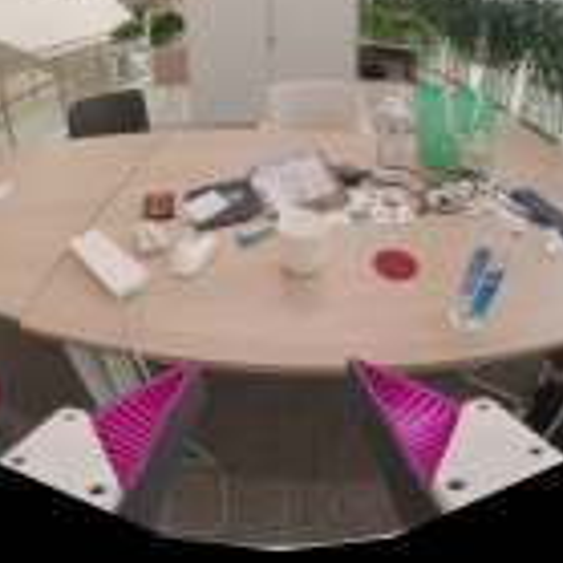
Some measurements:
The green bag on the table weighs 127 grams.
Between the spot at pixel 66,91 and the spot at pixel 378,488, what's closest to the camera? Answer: the spot at pixel 378,488
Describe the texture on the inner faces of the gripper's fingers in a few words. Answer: Parallel raised ridges
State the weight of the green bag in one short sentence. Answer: The green bag weighs 127 grams.
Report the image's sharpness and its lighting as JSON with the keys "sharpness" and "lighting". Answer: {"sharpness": "slightly blurry", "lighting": "bright indoor light"}
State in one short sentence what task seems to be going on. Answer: An open gripper is facing a cluttered table, perhaps about to pick something up.
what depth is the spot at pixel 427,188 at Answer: 35.1 inches
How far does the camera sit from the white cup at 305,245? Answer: 23.9 inches
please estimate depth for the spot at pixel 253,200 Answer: 33.0 inches
